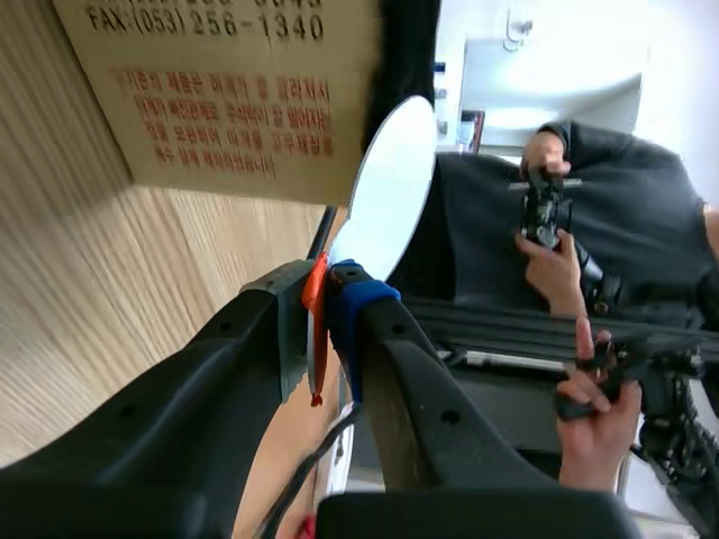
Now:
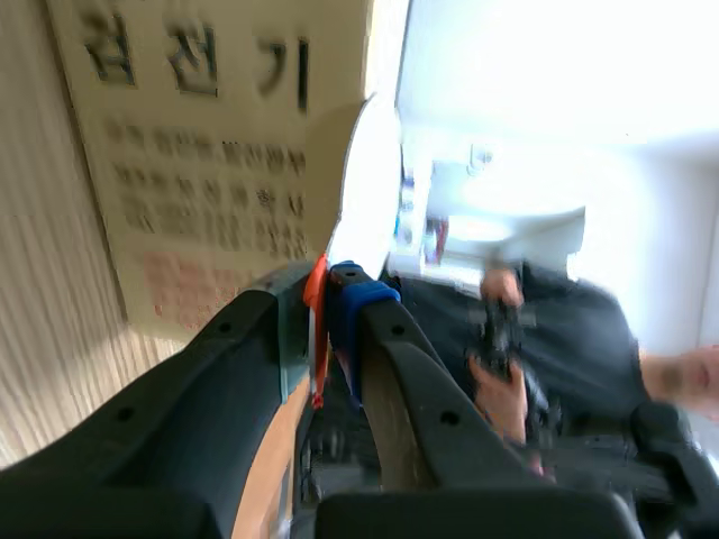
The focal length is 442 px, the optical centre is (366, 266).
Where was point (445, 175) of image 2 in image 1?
[479, 55]
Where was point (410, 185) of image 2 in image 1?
[441, 71]
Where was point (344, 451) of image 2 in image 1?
hidden
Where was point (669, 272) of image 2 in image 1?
out of view
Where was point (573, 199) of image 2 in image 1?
[627, 65]
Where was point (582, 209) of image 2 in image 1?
[637, 77]
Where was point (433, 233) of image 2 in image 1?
[468, 123]
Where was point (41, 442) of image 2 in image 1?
[55, 304]
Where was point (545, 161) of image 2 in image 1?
[595, 23]
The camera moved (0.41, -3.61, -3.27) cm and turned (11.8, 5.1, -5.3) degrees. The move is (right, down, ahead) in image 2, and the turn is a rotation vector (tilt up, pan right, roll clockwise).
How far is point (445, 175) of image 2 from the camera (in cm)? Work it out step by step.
Match in image 1: (479, 55)
Lens distortion: small
With the camera's turn undone = (479, 55) rotated by (-11.8, -5.1, 5.3) degrees = (445, 169)
Shift in y = 169 - 175 = -6 px, too small to triangulate
Depth by eye ≈ 264.2 cm
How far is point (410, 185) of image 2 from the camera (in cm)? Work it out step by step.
Match in image 1: (441, 71)
Lens distortion: small
With the camera's turn undone = (441, 71) rotated by (-11.8, -5.1, 5.3) degrees = (410, 179)
Shift in y = 179 - 185 = -6 px, too small to triangulate
Depth by eye ≈ 259.3 cm
